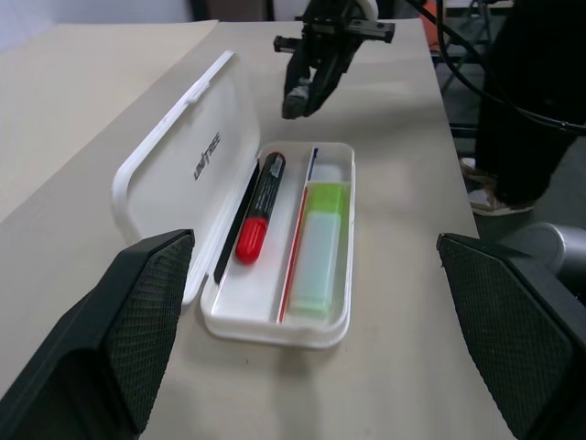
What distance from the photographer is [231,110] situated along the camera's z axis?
0.269 metres

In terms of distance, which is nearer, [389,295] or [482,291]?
[482,291]

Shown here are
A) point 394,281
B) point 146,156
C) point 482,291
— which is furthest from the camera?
point 394,281

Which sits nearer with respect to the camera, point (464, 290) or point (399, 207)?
point (464, 290)

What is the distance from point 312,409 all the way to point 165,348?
0.421 feet

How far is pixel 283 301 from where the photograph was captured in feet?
0.726

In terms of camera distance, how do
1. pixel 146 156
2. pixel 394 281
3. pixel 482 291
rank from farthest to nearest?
pixel 394 281, pixel 146 156, pixel 482 291

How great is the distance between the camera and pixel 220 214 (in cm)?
25.4

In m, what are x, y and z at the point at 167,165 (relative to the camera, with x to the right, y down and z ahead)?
(-0.066, -0.029, 0.189)

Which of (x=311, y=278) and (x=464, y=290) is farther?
(x=311, y=278)

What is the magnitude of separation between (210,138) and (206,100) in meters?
0.024

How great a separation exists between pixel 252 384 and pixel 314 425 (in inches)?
1.54

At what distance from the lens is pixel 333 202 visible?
0.275 meters

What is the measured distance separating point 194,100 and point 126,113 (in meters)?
0.306

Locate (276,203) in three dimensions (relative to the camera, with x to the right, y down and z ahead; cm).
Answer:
(-1.4, -1.5, 29.8)

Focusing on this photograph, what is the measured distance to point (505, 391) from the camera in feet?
0.232

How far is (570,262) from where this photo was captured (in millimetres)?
342

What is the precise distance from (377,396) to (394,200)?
161 millimetres

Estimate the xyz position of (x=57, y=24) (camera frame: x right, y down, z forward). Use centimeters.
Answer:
(-51.8, -43.3, 78.3)

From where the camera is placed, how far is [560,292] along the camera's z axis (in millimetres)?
65

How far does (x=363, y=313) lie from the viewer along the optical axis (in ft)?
0.725

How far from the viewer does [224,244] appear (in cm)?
25.1

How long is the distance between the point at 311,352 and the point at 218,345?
0.182 feet
